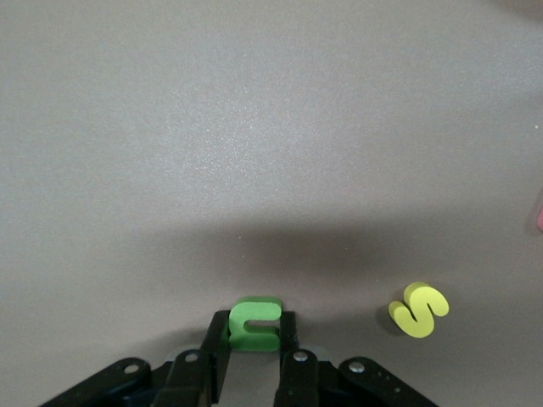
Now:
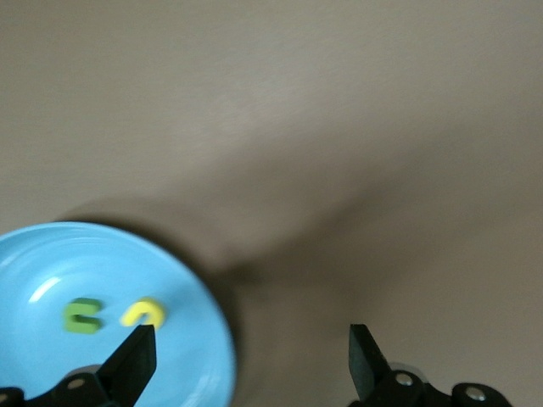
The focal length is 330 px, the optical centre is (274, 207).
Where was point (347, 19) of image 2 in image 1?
out of view
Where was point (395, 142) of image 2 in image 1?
[33, 116]
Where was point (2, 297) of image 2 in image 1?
out of view
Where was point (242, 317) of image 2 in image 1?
out of view
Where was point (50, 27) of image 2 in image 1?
out of view
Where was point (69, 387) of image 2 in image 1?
on the gripper
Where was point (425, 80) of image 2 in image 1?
[90, 48]
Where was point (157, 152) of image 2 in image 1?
out of view
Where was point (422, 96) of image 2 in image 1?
[82, 66]
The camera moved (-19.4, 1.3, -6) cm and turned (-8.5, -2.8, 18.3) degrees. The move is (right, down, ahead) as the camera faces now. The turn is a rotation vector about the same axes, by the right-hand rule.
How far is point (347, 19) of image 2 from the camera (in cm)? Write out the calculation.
Same point in image 1: out of view, so can't triangulate
Depth by eye ≈ 19.7 cm
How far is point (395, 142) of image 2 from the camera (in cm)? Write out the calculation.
Same point in image 1: (33, 116)
Lens distortion: small
With the camera's turn undone = (33, 116) rotated by (8.5, 2.8, -18.3) degrees = (25, 146)
Parallax in x = 25 − 395 = -370 px
Pixels from centre = 25 − 274 = -249 px
Depth = (focal length × move right − pixels from centre × move ahead) ÷ parallax = (330 × (-19.4) − (-249) × (-6)) ÷ (-370) = (-6402 − 1494) ÷ (-370) = -7896 ÷ (-370) = 21.3 cm
